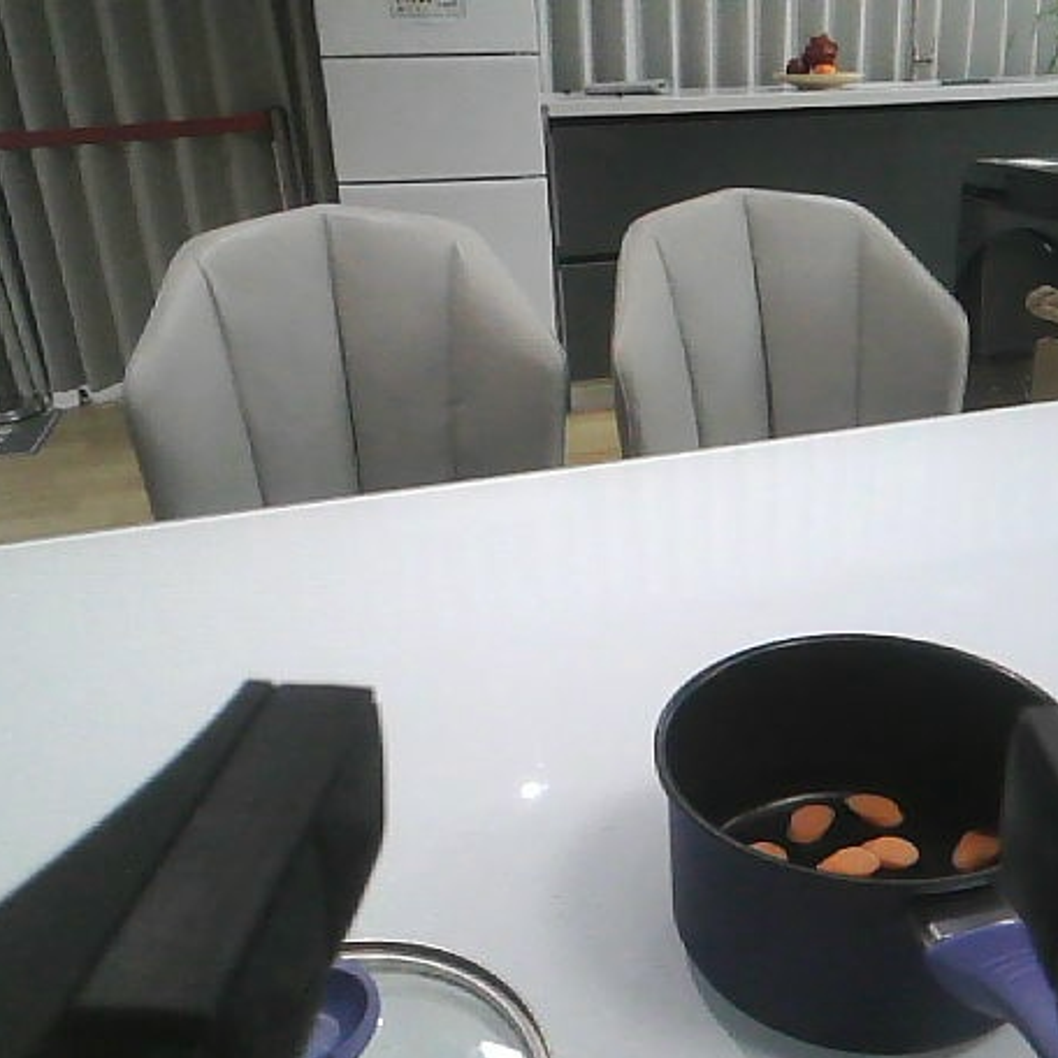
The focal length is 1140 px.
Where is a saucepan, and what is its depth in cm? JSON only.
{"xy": [799, 736], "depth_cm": 53.5}
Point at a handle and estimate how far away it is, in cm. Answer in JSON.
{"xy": [984, 964], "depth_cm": 34.4}
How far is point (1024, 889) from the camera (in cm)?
10.2
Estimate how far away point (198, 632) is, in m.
0.73
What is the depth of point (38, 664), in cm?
69.3
